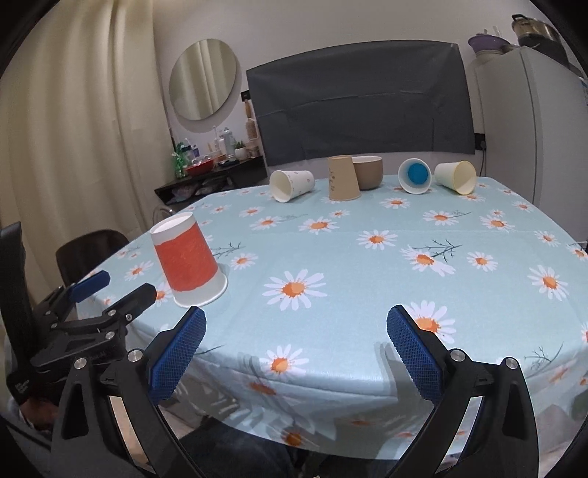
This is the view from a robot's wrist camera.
[request] What's the depth to point <235, 288>? (in cm) Reply in plain English.
[reply] Looks like 24.5 cm.
[request] What's the front-to-back distance from point <249, 338> to point <186, 124>, relative to the camera? (in cm) Reply in plain English.
[reply] Something like 109.5 cm.
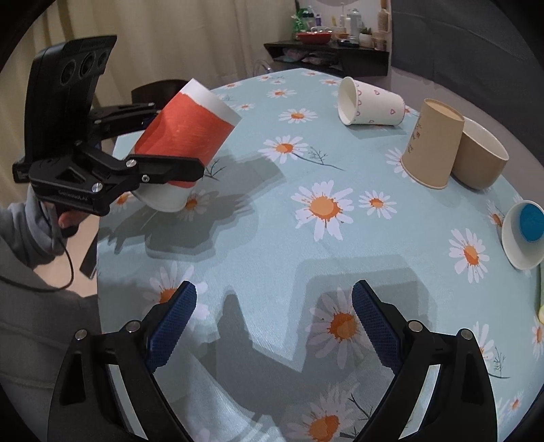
[request] What's the depth to point <196, 165>? (in cm) Reply in plain English.
[reply] Looks like 12.8 cm.
